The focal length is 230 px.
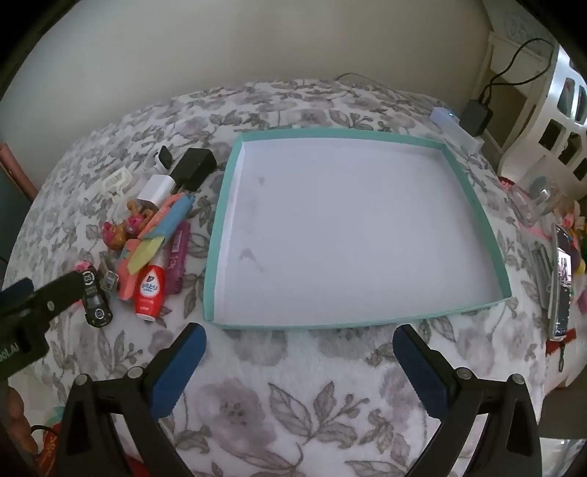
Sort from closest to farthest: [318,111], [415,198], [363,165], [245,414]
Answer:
[245,414]
[415,198]
[363,165]
[318,111]

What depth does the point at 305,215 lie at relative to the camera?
0.739 ft

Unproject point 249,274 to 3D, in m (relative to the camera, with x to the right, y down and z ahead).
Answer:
(-0.043, 0.015, 0.201)

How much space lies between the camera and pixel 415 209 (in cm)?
22.7

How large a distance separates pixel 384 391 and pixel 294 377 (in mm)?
76

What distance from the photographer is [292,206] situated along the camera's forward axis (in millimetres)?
231

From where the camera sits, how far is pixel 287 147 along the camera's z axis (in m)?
0.270

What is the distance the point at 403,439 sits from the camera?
131 millimetres

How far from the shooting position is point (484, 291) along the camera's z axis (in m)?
0.182

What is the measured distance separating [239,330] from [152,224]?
0.456 ft

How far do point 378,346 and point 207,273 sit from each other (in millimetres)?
153

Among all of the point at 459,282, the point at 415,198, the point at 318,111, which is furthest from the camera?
the point at 318,111

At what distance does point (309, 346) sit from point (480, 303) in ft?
0.607

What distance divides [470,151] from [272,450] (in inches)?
20.13

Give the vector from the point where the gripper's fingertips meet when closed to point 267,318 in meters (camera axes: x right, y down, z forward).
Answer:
(-0.026, 0.014, 0.055)

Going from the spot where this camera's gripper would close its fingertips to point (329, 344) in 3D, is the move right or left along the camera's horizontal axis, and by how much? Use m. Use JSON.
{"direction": "right", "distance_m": 0.025}

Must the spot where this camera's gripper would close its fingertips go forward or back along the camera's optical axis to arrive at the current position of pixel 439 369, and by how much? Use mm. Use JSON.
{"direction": "back", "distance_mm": 66}

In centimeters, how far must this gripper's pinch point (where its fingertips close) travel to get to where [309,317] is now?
5.6

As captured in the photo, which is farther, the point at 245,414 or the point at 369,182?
the point at 369,182

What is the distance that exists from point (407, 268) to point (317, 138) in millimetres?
193

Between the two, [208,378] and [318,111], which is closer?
[208,378]

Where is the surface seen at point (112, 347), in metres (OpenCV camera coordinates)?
(-0.202, 0.097, 0.170)

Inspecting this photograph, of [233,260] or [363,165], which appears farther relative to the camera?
[363,165]

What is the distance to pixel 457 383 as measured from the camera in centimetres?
5.5

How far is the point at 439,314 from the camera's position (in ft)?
0.541

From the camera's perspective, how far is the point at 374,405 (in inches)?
5.84

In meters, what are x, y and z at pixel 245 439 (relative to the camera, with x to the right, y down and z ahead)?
(-0.042, 0.148, 0.138)
